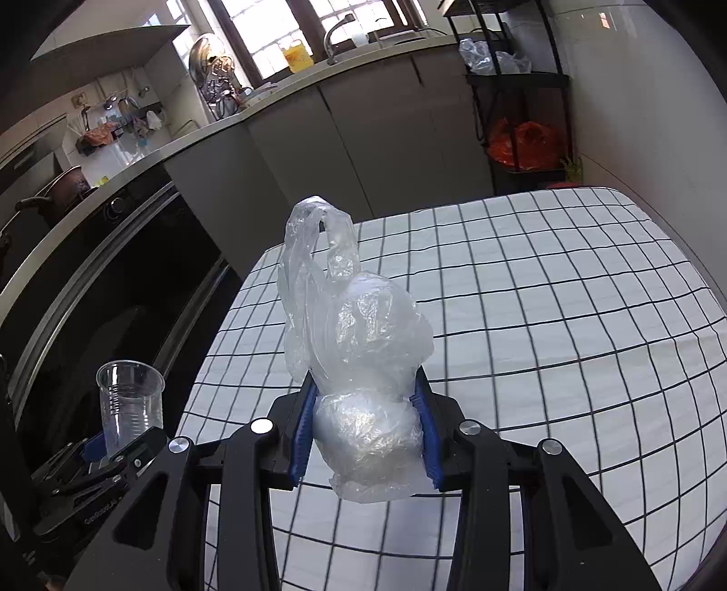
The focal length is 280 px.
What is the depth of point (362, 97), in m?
0.799
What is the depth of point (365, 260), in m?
0.379
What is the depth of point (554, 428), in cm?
15.6
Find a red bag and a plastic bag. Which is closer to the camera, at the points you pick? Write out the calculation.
Red bag: pixel (539, 142), depth ≈ 52.4 cm
Plastic bag: pixel (354, 327), depth ≈ 10.2 cm
Comparison: 10.2 < 52.4
Closer: plastic bag
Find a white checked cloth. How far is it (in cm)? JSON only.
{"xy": [576, 327], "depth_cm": 19.9}
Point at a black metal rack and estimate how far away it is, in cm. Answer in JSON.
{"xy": [500, 89], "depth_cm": 66.5}
